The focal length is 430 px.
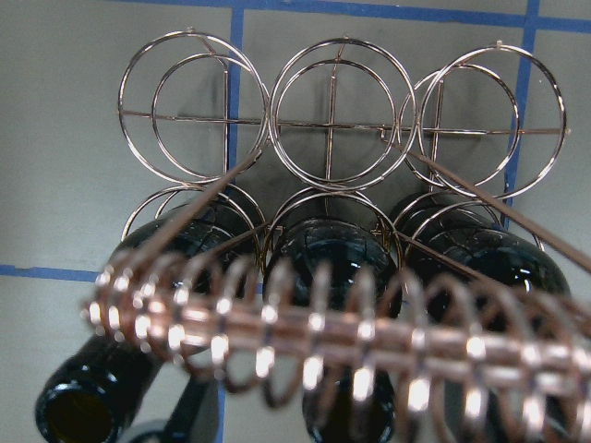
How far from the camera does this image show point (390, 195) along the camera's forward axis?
1.192ft

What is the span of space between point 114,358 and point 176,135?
26.0 cm

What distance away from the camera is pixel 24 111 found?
14.12 inches

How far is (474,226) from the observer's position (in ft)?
0.800

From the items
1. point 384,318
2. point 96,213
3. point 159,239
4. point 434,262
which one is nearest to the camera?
point 159,239

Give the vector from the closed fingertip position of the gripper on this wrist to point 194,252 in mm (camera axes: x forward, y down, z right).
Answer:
(48, -44, -63)

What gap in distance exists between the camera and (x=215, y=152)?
36.2 centimetres

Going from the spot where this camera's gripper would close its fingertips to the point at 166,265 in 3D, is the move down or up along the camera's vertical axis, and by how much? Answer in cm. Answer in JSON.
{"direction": "up", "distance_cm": 4.2}

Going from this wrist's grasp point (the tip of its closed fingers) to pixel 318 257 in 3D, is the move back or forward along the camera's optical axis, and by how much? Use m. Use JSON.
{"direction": "forward", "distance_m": 0.050}

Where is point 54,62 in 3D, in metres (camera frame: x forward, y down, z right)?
(0.352, -0.130, -0.205)

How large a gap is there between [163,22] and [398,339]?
1.160ft

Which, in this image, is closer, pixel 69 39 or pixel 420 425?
pixel 420 425

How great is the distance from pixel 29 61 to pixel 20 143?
0.069m

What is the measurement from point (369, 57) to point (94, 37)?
0.226 m

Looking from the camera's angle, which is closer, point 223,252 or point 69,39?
point 223,252

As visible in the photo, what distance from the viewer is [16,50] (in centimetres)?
35.0

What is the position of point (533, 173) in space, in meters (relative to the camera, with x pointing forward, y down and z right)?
(0.361, -0.039, 0.197)

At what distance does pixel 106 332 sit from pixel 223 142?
0.875ft

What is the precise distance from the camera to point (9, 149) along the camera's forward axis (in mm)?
364

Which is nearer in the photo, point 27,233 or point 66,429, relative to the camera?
point 66,429

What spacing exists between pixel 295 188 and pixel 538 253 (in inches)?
7.97

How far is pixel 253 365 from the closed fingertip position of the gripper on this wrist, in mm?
252

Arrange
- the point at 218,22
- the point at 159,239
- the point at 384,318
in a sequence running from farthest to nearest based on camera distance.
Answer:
the point at 218,22, the point at 384,318, the point at 159,239

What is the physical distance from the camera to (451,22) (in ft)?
1.123

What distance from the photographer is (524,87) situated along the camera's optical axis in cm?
35.0

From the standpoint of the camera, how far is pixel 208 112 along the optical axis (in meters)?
0.357

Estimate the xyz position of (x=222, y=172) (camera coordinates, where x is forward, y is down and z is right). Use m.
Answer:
(0.365, -0.040, -0.068)
